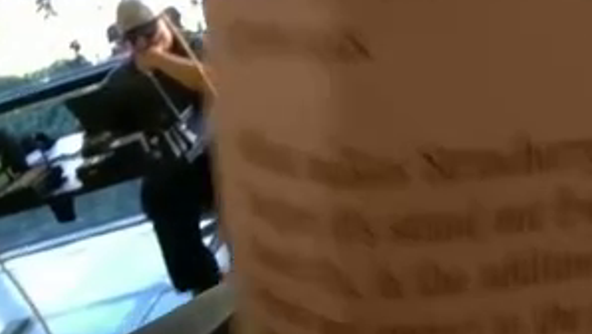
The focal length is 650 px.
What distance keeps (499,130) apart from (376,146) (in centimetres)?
1.2

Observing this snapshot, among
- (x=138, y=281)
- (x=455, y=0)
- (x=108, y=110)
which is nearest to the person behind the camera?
(x=455, y=0)

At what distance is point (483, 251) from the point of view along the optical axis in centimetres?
6.2

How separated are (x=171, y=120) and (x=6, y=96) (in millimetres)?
1853

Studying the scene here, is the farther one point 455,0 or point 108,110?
point 108,110

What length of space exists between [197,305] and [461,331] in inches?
1.54

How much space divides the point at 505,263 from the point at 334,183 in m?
0.019

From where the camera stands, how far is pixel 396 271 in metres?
0.064

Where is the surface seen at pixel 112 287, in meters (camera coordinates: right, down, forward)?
(-0.829, 0.557, 3.132)

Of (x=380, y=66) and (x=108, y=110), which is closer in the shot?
(x=380, y=66)

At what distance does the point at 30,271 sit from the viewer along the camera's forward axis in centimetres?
366.9

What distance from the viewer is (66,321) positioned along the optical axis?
2983mm

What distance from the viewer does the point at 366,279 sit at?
0.065 metres

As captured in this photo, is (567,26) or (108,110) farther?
(108,110)

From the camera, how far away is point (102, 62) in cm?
350.1

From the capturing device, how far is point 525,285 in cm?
6.3

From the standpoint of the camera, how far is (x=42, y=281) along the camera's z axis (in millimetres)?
3479

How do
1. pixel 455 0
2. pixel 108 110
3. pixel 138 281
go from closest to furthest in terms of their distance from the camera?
pixel 455 0 → pixel 108 110 → pixel 138 281

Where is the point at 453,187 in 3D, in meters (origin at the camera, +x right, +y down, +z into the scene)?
(0.015, 0.002, 0.060)

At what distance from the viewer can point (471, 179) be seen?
6.0 centimetres

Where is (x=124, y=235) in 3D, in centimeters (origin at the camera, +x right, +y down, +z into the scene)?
(-90.3, 37.2, 365.2)

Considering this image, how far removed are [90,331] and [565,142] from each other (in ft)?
9.734

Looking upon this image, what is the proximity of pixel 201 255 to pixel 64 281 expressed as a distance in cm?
112.9
